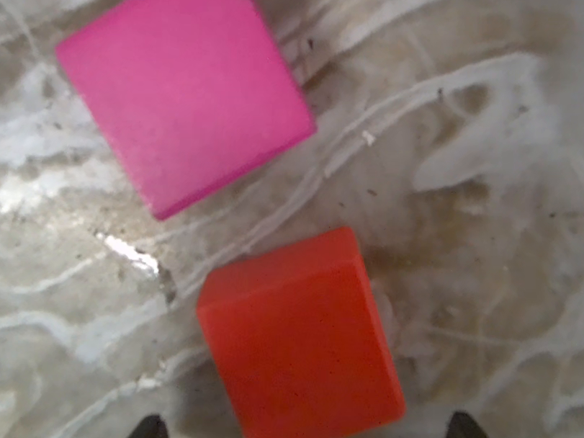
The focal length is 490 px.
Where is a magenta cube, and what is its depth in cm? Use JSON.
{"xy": [176, 67], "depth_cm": 7.3}
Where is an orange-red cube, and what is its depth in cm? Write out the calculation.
Pixel: (286, 307)
Edge pixels: (220, 372), (378, 320)
Size in pixels = √((378 - 220)² + (372 - 320)²) = 166 px
Real size ≈ 2.9 cm
Distance = focal length × real size / size in pixels = 490 × 2.9 / 166 = 8.6 cm
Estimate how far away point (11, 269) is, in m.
0.096
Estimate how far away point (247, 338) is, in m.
0.083
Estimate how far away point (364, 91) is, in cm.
8.9
